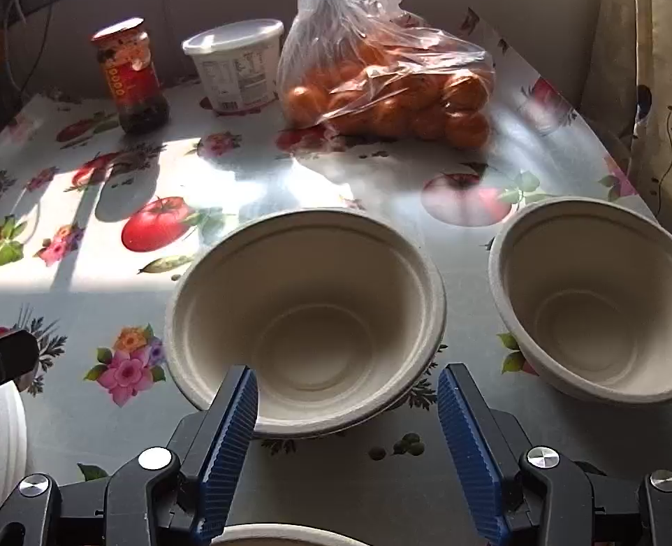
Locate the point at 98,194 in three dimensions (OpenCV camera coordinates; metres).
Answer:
(-0.241, -0.078, 0.382)

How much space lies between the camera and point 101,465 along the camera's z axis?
195 mm

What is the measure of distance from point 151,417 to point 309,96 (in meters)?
0.315

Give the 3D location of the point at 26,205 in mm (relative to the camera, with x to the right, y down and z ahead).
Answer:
(-358, -76, 398)

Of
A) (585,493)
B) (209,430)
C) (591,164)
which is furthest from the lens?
(591,164)

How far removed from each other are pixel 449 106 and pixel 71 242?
35.8cm

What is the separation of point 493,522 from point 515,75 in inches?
18.13

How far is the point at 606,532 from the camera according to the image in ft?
0.199

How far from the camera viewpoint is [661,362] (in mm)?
174

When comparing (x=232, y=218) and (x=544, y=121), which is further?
(x=544, y=121)

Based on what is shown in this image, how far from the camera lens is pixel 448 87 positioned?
1.099 ft

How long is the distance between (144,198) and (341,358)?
9.99 inches

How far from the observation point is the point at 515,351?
0.218 metres

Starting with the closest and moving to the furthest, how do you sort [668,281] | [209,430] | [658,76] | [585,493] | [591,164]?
[585,493] < [209,430] < [668,281] < [591,164] < [658,76]

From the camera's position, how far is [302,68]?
381mm

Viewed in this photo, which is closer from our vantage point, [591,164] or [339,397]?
[339,397]

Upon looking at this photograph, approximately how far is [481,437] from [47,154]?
63.3cm

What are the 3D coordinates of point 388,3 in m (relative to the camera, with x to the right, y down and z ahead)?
(0.040, -0.211, 0.288)

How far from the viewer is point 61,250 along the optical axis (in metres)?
0.328

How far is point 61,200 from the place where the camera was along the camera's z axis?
0.389m

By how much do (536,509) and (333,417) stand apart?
0.096m

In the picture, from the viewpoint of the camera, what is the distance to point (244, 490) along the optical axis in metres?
0.184

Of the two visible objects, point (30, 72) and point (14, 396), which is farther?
point (30, 72)
